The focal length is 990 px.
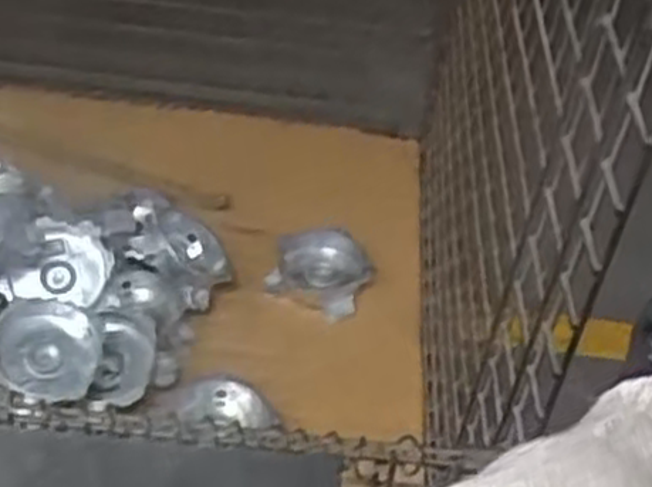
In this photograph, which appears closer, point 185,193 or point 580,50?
point 580,50

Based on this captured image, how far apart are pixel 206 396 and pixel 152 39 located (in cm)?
66.9

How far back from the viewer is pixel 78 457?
0.39m

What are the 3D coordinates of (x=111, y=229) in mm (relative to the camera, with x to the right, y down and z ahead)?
(-284, -19, 1310)

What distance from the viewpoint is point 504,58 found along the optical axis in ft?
3.38

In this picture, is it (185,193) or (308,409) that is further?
(185,193)

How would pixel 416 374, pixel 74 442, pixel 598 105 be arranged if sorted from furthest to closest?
pixel 416 374, pixel 598 105, pixel 74 442

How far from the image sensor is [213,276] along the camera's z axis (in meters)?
1.32

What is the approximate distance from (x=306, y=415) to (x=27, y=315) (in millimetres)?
364

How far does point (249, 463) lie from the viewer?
396mm

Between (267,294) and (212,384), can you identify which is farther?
(267,294)

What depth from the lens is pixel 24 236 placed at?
4.070 ft

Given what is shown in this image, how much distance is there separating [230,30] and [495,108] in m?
0.65

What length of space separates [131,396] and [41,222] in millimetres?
260

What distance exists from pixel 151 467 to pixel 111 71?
1.45 m

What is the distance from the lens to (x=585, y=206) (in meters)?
0.68

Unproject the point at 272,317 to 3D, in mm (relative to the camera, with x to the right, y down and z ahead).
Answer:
(-74, 101, 1347)

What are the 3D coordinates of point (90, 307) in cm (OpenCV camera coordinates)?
(-29.2, 7.9, 122.2)

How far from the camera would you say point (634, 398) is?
0.31 meters

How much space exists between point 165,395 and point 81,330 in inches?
5.09

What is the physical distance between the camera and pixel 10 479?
0.38 m

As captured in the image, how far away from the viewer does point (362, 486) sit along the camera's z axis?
0.78 metres

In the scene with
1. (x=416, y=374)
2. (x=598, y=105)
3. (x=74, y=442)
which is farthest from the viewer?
(x=416, y=374)
